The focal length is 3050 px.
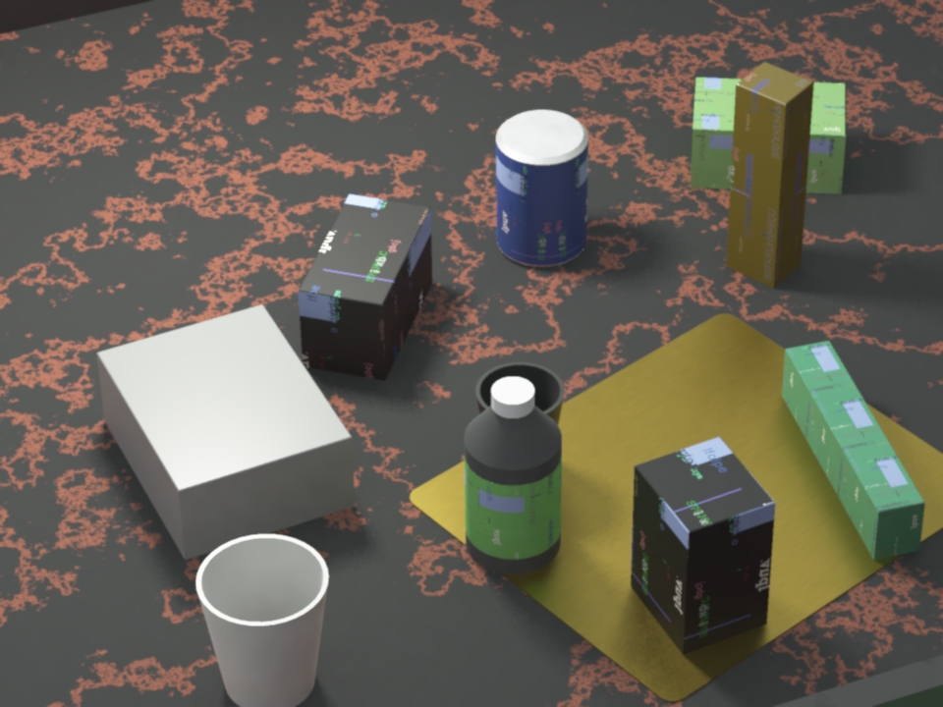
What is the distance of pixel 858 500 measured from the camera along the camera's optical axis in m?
2.219

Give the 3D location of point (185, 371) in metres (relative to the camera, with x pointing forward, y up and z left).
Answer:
(2.278, -0.014, 0.214)

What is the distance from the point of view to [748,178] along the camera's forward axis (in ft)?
7.915

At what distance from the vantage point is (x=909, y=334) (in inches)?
94.97

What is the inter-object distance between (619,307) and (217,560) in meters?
0.495

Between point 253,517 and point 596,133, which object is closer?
point 253,517

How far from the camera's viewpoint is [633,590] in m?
2.187

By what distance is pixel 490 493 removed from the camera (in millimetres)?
2157

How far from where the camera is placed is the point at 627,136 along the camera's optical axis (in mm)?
2625

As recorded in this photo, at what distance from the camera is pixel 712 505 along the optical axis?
2.083 meters

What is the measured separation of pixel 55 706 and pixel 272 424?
269 millimetres

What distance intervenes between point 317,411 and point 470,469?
142 millimetres

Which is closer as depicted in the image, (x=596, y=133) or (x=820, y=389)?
(x=820, y=389)

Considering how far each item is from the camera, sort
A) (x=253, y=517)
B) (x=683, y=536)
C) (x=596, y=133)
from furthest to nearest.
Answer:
(x=596, y=133)
(x=253, y=517)
(x=683, y=536)

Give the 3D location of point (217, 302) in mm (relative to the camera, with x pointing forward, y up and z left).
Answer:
(2453, 41, 204)

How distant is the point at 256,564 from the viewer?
2.105 m

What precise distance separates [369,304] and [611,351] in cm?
20.4
